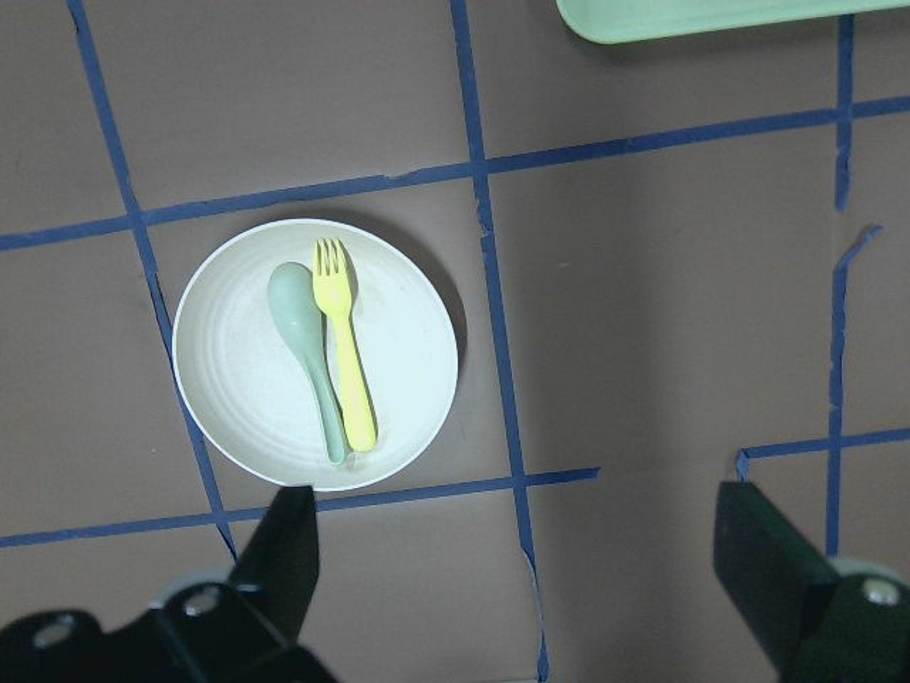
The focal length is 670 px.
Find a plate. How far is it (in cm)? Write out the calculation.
Pixel: (248, 394)
Endpoints: (172, 355), (457, 355)
Size in pixels = 457 − 172 = 285 px
Physical size ≈ 19.5 cm
Distance from the camera = focal length × physical size / size in pixels = 670 × 19.5 / 285 = 45.8 cm
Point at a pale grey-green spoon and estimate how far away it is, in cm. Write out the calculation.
Pixel: (295, 313)
Endpoints: (283, 263), (333, 463)
Size in pixels = √((333 − 283)² + (463 − 263)²) = 206 px
Physical size ≈ 14.8 cm
Distance from the camera = focal length × physical size / size in pixels = 670 × 14.8 / 206 = 48.1 cm
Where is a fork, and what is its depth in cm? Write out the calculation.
Pixel: (333, 295)
Endpoints: (323, 239), (360, 450)
Size in pixels = √((360 − 323)² + (450 − 239)²) = 214 px
Physical size ≈ 15.4 cm
Distance from the camera = focal length × physical size / size in pixels = 670 × 15.4 / 214 = 48.2 cm
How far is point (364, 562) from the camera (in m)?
0.53
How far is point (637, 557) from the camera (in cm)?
52.5
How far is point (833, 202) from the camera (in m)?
0.44
